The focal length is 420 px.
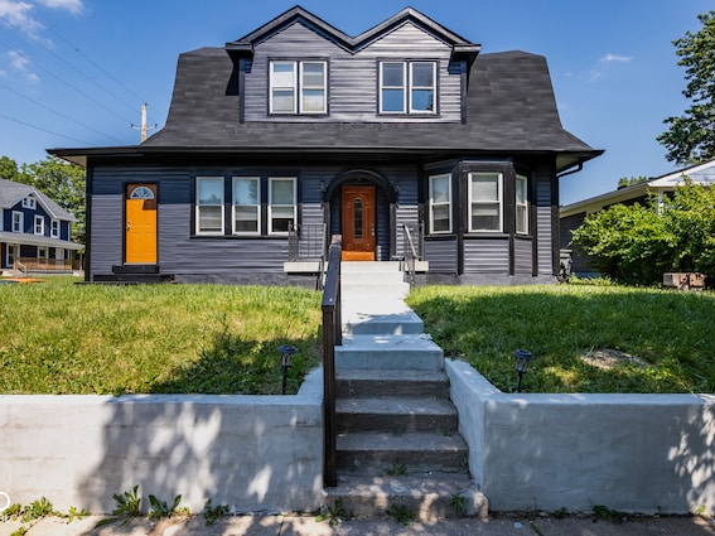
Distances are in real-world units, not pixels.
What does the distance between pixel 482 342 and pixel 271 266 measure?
7688 millimetres

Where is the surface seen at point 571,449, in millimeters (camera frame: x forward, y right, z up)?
(2923, 1487, -1260)

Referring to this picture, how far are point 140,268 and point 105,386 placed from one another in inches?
332

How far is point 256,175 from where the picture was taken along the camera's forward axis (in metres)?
11.1

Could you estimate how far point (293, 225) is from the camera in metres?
11.2

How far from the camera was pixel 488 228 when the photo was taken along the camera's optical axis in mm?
10815

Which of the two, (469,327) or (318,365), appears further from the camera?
(469,327)

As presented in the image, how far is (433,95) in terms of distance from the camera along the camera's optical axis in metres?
11.8

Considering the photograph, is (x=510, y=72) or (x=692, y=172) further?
(x=692, y=172)

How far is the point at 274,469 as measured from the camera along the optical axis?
2.88m

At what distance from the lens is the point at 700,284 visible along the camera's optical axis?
8.96m

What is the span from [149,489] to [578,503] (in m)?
2.98

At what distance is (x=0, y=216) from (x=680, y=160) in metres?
52.8

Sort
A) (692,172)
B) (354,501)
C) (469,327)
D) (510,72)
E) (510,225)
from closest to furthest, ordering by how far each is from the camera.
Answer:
(354,501), (469,327), (510,225), (510,72), (692,172)

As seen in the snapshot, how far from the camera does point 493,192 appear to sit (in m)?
10.8

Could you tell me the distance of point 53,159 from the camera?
50.7 meters

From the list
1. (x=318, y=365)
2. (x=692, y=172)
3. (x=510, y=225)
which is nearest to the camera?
(x=318, y=365)

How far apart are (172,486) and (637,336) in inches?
180

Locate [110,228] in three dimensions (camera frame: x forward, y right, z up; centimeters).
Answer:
(1110, -669, 106)

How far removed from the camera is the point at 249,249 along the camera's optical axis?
1111 cm

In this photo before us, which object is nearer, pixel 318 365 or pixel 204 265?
pixel 318 365

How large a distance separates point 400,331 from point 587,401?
8.39 ft

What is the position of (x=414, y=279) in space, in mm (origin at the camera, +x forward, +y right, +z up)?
(9666, 1310, -258)
